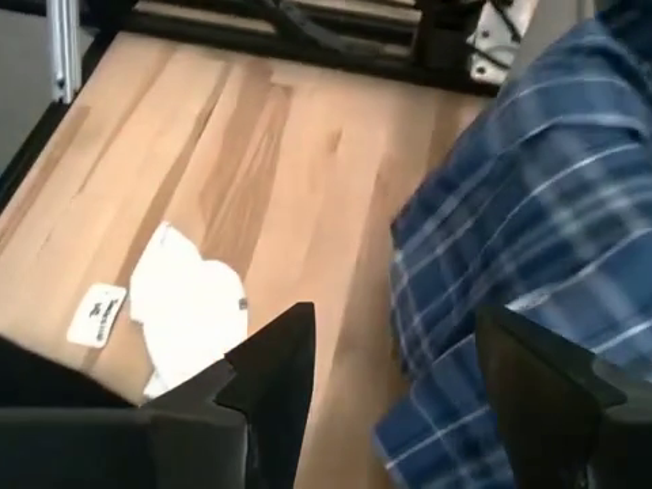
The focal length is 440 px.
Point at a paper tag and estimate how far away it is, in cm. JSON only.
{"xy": [98, 307], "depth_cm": 34.8}
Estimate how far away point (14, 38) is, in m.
0.477
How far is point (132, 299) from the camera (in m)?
0.342
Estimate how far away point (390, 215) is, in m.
0.392
